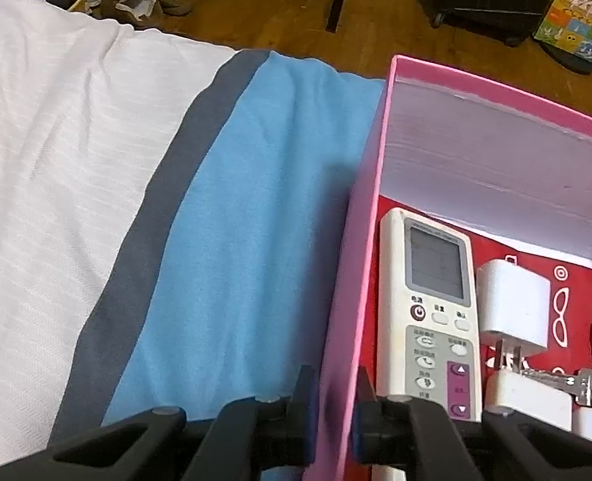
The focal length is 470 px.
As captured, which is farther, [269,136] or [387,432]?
[269,136]

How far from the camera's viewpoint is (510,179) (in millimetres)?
255

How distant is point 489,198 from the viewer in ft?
0.884

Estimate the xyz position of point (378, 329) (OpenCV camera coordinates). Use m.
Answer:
(0.038, 0.041, 0.209)

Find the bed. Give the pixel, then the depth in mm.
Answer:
[12,196], 268 mm

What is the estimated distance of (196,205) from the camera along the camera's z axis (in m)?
0.280

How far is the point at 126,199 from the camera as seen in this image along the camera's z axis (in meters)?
0.277

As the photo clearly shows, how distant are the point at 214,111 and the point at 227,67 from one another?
0.059 metres

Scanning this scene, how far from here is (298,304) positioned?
25.8 centimetres

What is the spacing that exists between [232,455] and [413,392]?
13.2 cm

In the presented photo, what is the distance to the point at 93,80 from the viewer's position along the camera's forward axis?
33.5 cm

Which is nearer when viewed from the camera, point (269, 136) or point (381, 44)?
point (269, 136)

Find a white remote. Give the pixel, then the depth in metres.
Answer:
(433, 314), 0.213 metres

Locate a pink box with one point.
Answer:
(542, 102)

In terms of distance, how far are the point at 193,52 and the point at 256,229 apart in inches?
7.60

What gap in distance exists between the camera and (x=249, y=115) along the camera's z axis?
33.0 centimetres

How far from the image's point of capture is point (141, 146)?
0.302 metres

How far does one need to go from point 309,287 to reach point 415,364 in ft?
0.282

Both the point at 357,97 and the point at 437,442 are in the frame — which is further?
the point at 357,97

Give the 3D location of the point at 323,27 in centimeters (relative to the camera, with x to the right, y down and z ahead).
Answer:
(6.9, -59.9, 121.8)
